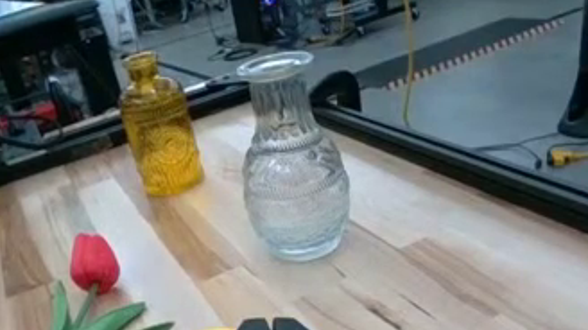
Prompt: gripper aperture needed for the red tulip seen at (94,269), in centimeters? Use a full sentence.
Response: The real width of the red tulip seen at (94,269) is roughly 3.3 cm.

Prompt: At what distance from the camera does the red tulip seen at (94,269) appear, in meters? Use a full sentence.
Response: The red tulip seen at (94,269) appears at a camera distance of 0.407 m.

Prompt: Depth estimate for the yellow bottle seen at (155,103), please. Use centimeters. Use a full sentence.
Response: The estimated depth of the yellow bottle seen at (155,103) from the camera is 52.5 cm.

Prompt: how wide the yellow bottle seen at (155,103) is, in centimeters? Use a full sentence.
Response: The true width of the yellow bottle seen at (155,103) is 6.1 cm.

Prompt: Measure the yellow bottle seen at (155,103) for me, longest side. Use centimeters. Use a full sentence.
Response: The true length of the yellow bottle seen at (155,103), not its pixel size, is 13.2 cm.

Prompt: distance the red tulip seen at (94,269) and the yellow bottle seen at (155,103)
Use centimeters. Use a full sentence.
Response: The 3D distance between the red tulip seen at (94,269) and the yellow bottle seen at (155,103) comes to 19.1 cm.

